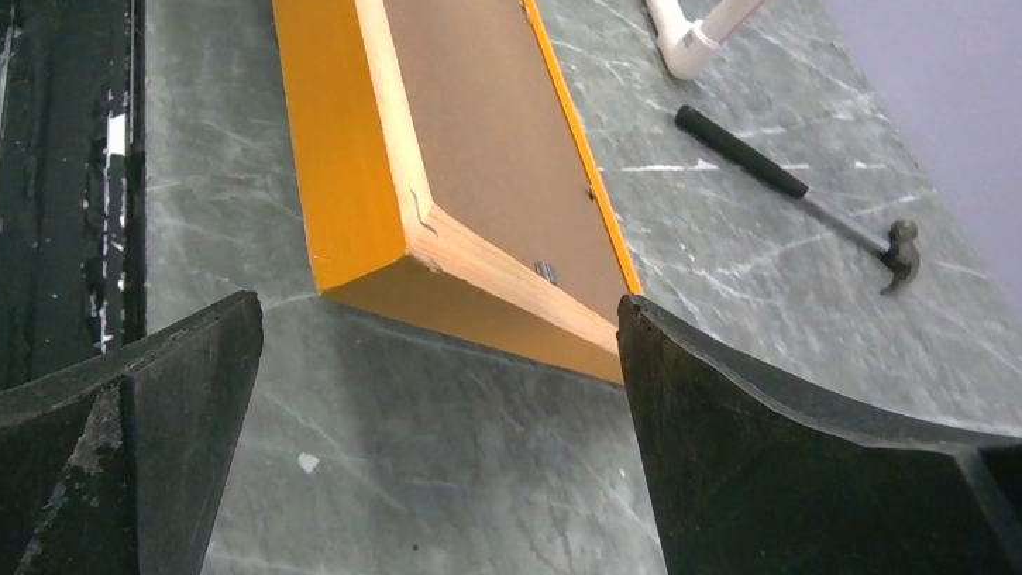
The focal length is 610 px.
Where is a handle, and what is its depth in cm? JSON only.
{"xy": [692, 120], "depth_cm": 51.3}
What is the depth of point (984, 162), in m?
0.572
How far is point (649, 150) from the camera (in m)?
0.495
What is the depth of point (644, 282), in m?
0.429
